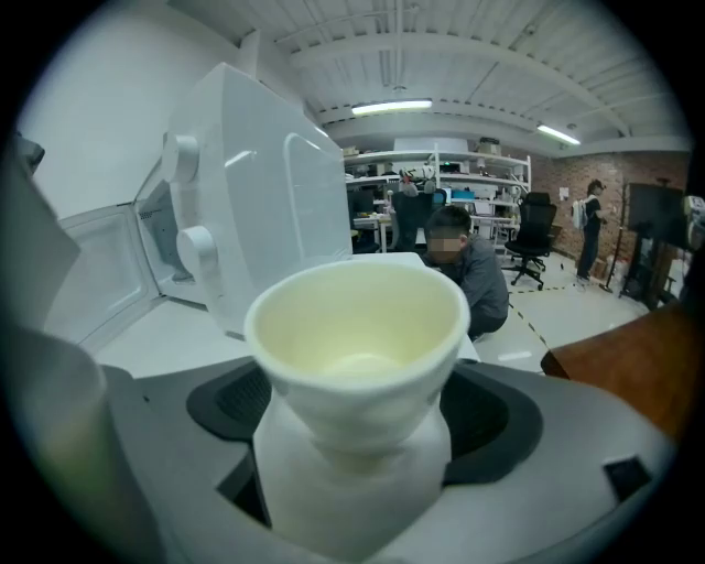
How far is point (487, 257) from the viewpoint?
0.679 metres

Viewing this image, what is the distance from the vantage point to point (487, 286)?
71.7 cm

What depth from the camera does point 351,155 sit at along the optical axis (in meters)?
2.516

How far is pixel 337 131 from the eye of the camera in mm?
2781

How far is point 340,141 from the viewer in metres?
3.018

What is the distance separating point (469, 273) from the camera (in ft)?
2.407

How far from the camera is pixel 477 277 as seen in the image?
710mm

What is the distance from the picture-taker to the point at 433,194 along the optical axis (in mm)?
1335

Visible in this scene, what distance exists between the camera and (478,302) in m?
0.783
